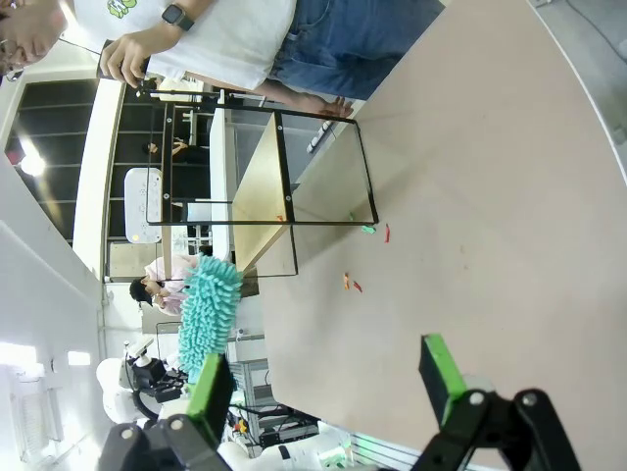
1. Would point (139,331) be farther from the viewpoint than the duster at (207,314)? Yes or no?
Yes.
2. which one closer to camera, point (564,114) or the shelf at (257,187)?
Point (564,114).
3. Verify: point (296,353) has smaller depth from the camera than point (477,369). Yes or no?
No.
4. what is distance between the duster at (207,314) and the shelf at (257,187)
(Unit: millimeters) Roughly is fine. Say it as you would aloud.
Two hundred fifty-three millimetres.
